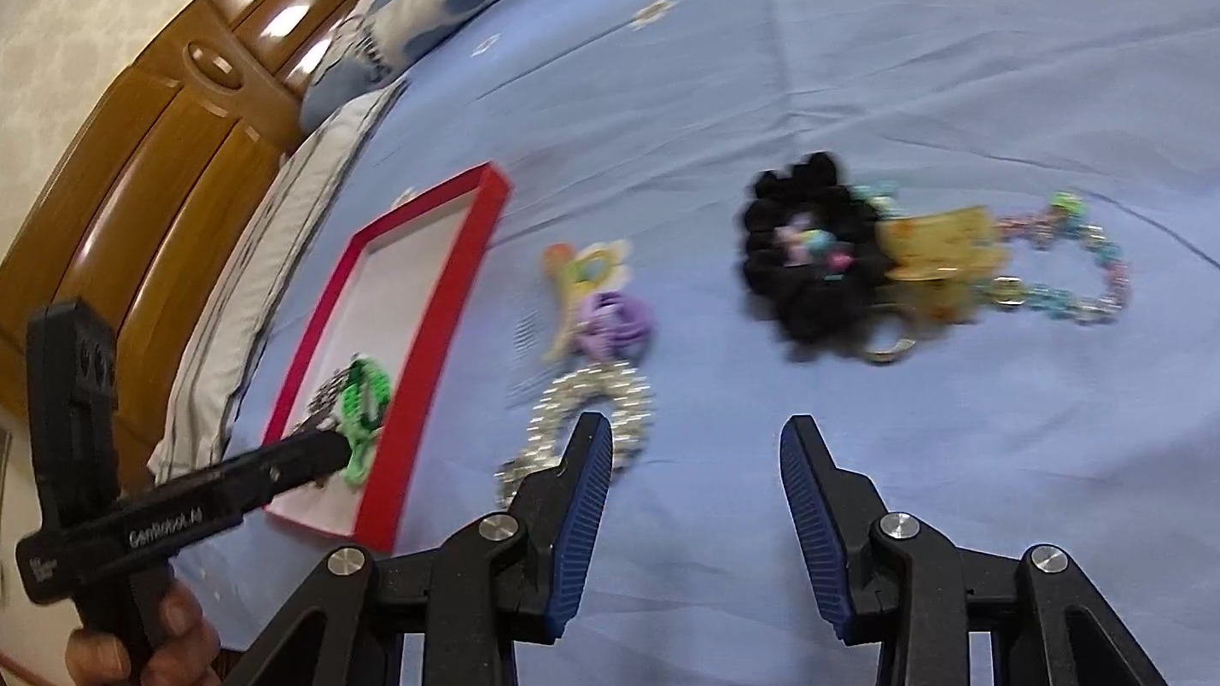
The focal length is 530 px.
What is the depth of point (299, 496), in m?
0.296
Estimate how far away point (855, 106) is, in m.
0.255
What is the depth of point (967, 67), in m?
0.232
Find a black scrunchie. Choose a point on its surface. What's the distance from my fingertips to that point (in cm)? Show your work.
Where the fingertips would meet: pixel (693, 437), depth ≈ 12.9 cm
Black scrunchie: pixel (816, 301), depth ≈ 18.2 cm
Ahead = object depth − fingertip depth = 18.2 − 12.9 = 5.3 cm
Right of the fingertips ≈ 4.4 cm
Down from the fingertips ≈ -3.3 cm
Distance = √(ahead² + right² + down²) = √(5.3² + 4.4² + (-3.3)²) = 7.6 cm
